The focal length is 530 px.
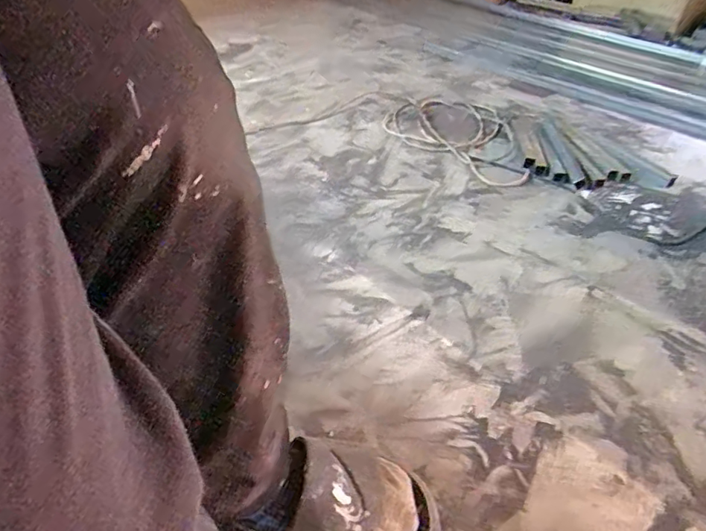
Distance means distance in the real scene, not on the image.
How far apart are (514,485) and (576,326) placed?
0.879 ft

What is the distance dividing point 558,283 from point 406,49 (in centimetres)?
100.2

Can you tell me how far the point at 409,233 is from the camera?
0.930 meters

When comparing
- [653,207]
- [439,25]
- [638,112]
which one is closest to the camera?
[653,207]

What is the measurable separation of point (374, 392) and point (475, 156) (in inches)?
24.40

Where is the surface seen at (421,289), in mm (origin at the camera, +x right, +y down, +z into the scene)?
(106, 37, 821)

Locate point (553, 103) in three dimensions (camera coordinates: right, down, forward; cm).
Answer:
(49.8, -40.2, 131.8)

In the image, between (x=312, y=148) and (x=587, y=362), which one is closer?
(x=587, y=362)

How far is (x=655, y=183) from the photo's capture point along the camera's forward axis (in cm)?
101.3

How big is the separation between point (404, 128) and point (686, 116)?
64.6 centimetres

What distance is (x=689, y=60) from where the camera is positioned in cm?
141.5

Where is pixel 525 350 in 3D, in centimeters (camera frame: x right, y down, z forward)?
(23.5, 11.6, 72.4)

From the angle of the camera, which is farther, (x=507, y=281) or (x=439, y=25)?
(x=439, y=25)

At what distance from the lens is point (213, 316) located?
29.8 centimetres

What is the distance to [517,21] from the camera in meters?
1.601

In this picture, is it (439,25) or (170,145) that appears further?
(439,25)

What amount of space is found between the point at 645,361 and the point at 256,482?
1.811ft

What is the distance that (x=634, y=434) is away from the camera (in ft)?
2.073

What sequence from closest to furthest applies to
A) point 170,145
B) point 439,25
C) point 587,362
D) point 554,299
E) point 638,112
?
point 170,145 → point 587,362 → point 554,299 → point 638,112 → point 439,25

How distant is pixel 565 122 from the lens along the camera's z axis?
4.094 feet

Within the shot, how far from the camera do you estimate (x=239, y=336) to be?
31.9 cm

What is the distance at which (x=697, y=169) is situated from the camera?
3.503 ft
